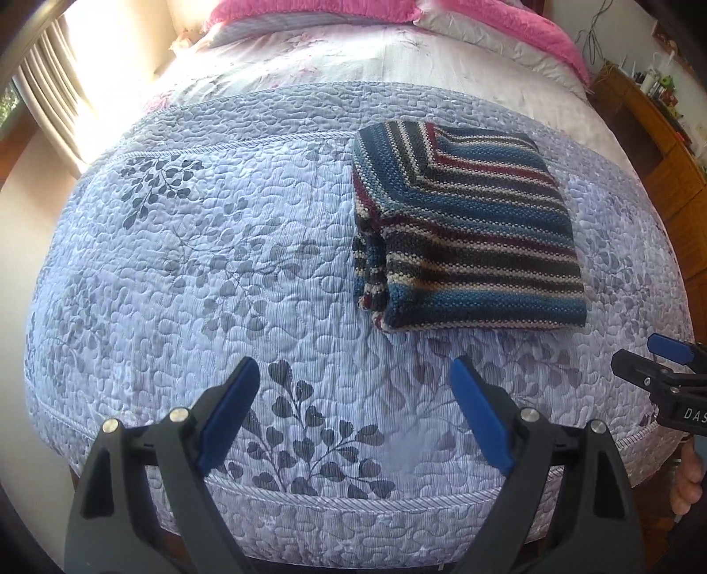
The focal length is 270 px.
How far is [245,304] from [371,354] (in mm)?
146

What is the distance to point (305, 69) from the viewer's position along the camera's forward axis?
16.58 inches

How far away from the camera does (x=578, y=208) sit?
1.086 feet

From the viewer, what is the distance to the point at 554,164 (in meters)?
0.354

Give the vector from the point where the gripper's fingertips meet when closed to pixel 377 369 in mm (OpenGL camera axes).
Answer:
(23, -43, -130)

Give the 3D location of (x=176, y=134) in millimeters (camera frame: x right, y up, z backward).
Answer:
(-358, 315, -393)

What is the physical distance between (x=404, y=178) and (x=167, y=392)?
35.4 centimetres

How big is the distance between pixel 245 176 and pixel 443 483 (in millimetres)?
466

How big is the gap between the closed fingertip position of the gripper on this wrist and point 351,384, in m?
0.138

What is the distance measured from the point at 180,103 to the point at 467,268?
666 millimetres

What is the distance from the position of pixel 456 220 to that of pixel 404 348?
5.42 inches

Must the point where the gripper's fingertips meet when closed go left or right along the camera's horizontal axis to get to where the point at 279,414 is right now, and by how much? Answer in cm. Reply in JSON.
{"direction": "left", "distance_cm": 7.3}

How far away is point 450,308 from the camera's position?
0.764 ft

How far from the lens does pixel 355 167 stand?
0.833 feet

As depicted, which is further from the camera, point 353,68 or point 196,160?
point 353,68

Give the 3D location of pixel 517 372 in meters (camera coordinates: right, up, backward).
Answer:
(0.177, -0.089, -0.248)

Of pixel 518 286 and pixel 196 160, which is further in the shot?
pixel 196 160

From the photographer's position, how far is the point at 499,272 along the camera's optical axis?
0.794ft

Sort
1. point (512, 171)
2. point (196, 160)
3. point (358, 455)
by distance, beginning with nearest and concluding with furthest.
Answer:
1. point (358, 455)
2. point (512, 171)
3. point (196, 160)

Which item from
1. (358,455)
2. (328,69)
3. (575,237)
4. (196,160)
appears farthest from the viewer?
(328,69)

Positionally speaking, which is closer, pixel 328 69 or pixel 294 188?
pixel 294 188

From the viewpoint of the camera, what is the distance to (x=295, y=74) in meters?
0.419

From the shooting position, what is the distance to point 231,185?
349mm

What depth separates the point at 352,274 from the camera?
29.4 cm

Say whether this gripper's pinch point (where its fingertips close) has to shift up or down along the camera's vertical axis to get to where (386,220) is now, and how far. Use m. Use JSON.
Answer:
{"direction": "up", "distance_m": 0.096}

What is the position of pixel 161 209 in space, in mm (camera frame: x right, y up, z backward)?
(-300, 127, -329)

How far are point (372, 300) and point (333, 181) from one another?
17.8cm
